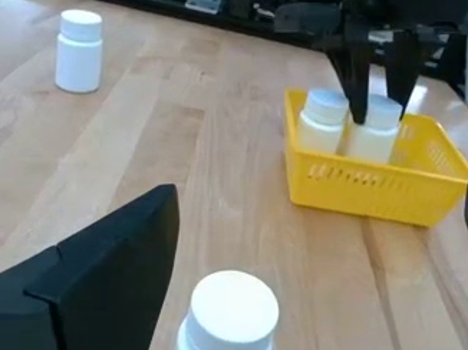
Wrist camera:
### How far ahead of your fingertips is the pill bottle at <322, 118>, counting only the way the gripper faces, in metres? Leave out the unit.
0.26

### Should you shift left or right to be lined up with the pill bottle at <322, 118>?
right

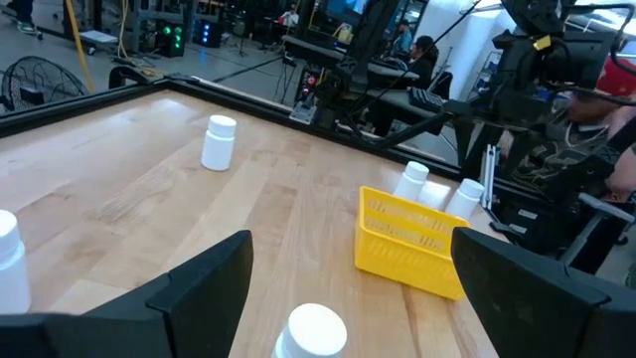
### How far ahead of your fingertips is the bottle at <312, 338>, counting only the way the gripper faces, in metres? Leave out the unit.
0.04

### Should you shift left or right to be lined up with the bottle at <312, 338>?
left

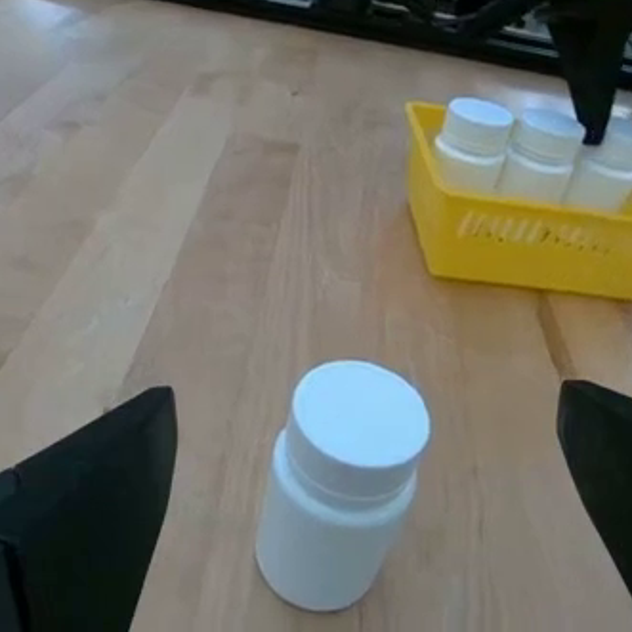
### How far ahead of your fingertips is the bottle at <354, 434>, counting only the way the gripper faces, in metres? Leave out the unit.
0.03

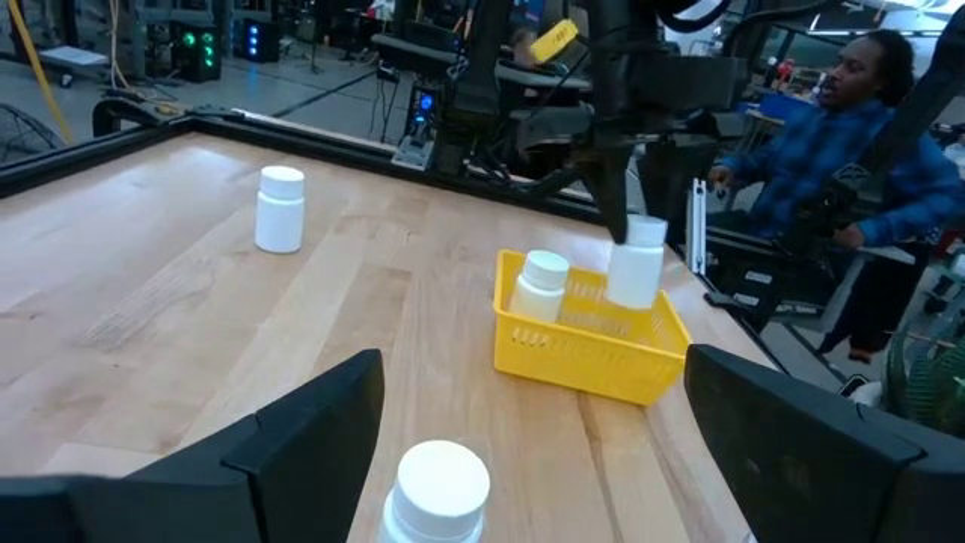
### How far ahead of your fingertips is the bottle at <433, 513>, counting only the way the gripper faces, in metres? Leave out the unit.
0.03

